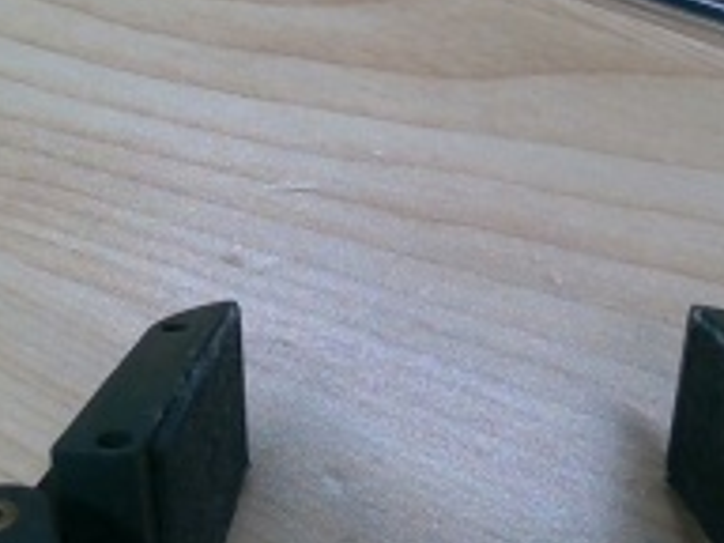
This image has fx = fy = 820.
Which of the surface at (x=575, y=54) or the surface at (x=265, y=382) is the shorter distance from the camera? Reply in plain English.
The surface at (x=265, y=382) is closest.

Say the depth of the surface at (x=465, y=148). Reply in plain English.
Depth: 5.3 inches.

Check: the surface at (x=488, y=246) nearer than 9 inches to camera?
yep

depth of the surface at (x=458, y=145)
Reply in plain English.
It's roughly 5.3 inches from the lens.

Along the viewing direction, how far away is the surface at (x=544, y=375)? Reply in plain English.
Close to 4.3 inches.

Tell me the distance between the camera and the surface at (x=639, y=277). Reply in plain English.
Close to 4.7 inches.

